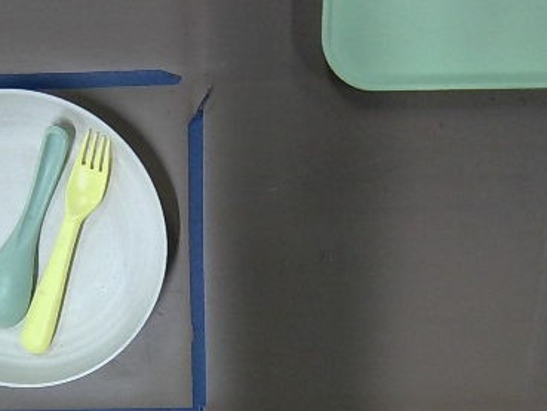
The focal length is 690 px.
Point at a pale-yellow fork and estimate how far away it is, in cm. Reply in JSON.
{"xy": [64, 260], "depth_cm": 47.6}
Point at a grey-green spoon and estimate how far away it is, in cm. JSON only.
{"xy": [22, 251], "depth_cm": 47.9}
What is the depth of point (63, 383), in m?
0.513
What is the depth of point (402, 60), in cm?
43.7
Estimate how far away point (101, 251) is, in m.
0.482
